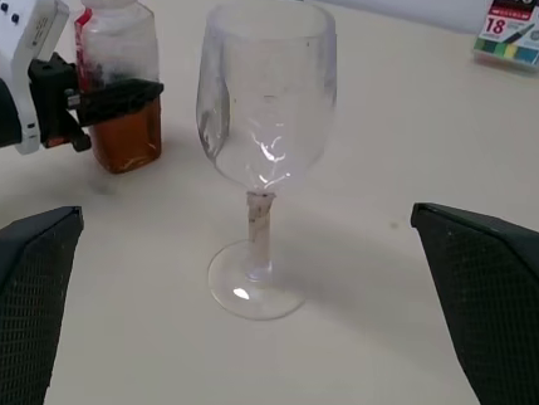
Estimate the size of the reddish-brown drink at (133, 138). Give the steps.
True size ≈ 5.8 cm
Edges: (96, 155), (159, 127)
Size in the image = √((159 - 96)² + (155 - 127)²) = 69 px
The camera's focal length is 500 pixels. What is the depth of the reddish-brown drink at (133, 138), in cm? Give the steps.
Depth = focal length × true size / size in the image = 500 × 5.8 / 69 = 42.0 cm
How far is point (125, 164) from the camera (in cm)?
41.8
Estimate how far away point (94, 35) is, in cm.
34.0
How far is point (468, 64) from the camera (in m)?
0.588
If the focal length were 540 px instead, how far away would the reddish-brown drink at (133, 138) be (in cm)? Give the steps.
Depth = focal length × true size / size in the image = 540 × 5.8 / 69 = 45.4 cm
